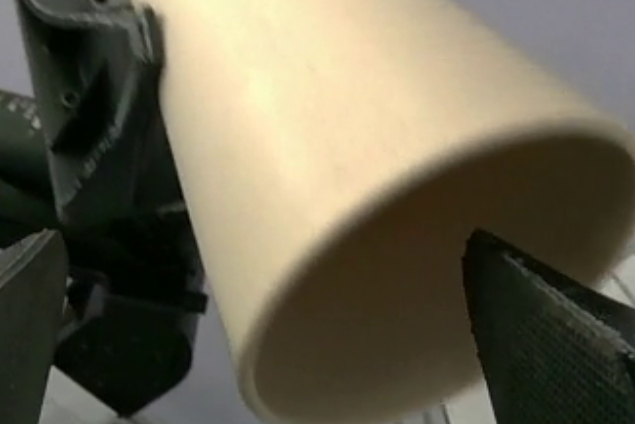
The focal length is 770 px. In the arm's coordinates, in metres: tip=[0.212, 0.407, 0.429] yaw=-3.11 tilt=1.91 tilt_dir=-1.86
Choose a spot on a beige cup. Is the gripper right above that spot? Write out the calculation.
Beige cup: at (354, 126)
Spot straight below the gripper: (424, 392)
Offset right in the image ~ 0.031 m, after correcting for the viewing angle (in raw pixels, the point is left of the landing spot)
Offset up in the image ~ -0.013 m, after correcting for the viewing angle (in raw pixels, the point is above the landing spot)
Image right, in the arm's axes = (cos(yaw), sin(yaw)) = (cos(-3.11), sin(-3.11)) = (-1.000, -0.032)
Image up, in the arm's axes = (-sin(yaw), cos(yaw)) = (0.032, -1.000)
Move = offset right * image right + offset up * image up = 0.031 * (-1.000, -0.032) + (-0.013) * (0.032, -1.000) = (-0.031, 0.012) m
Target = tip + move = (0.212, 0.407) + (-0.031, 0.012) = (0.181, 0.419) m
Distance to move = sqrt((-0.031)**2 + 0.012**2) = 0.033 m
Lined up (within 0.02 m)? 0.033 >= 0.02, so no
